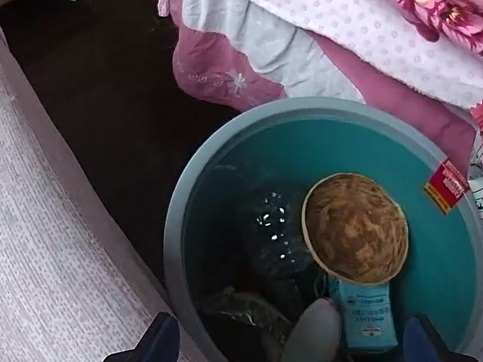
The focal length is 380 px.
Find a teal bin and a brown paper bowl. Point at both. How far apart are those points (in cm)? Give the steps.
Teal bin: pixel (294, 140), depth ≈ 29.4 cm
Brown paper bowl: pixel (355, 231), depth ≈ 35.0 cm
Gap in the image plane ≈ 9.3 cm
Depth gap = 35.0 - 29.4 = 5.6 cm
Total distance = √(gap in the image plane² + depth gap²) = √(9.3² + 5.6²) = 10.9 cm
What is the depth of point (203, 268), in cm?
27.8
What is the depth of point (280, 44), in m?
0.406
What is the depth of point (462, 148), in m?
0.302
